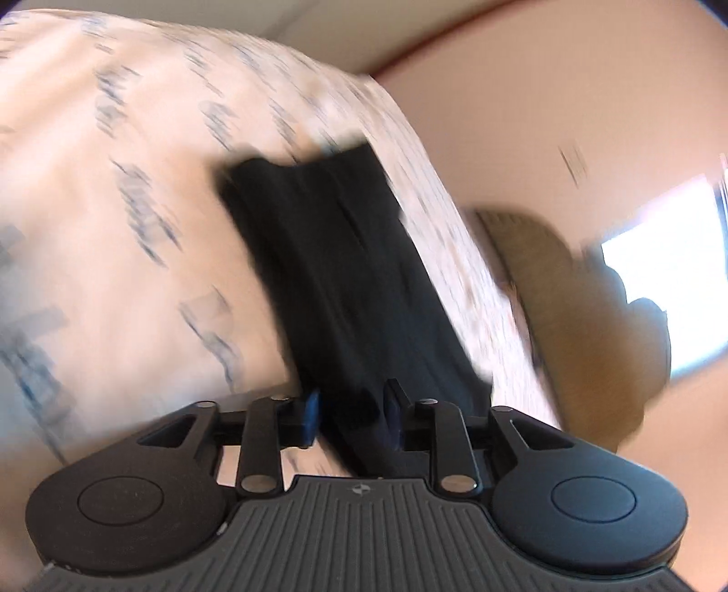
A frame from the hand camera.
Next, the distance between the black pants at 346,283 and the cream bedspread at 114,228.
(A) 0.118 metres
(B) 0.058 metres

A

What depth does the camera see the cream bedspread at 114,228 at?
(A) 0.094 metres
(B) 0.055 metres

A

How far off is the black pants at 346,283 from whoever took this picture?
(A) 0.412 metres
(B) 0.625 metres
(C) 0.272 metres
(D) 0.180 metres

D

How far away from the viewer does point 202,175 sit?
(A) 0.037 metres
(B) 0.071 metres
(C) 0.138 metres

C

